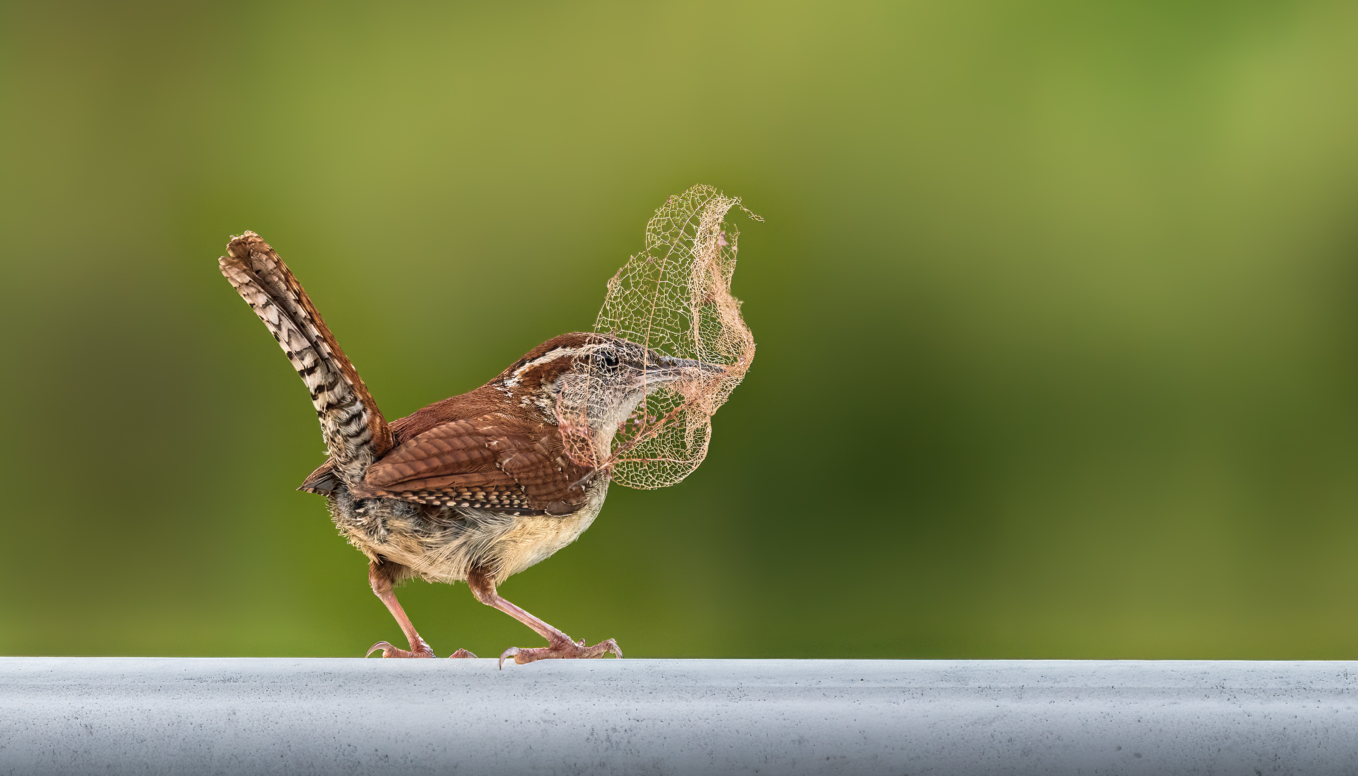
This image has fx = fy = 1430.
Work out how far the brown bird is from the camera's viewpoint. Report lengths in mm. 268 millimeters
what depth is the spot at (x=575, y=478) at
Report lengths in mm. 280 millimeters
How much distance lies between the brown bird @ (x=459, y=457) and the spot at (x=443, y=566), point to point? Report lengths in mm. 23 millimeters
Looking at this photo, what's the depth of the spot at (x=443, y=566)? Report lengths in mm. 276 millimeters
Please estimate how far the spot at (x=469, y=466) lies from the spot at (x=575, y=478). Report lengths in mm. 23 millimeters
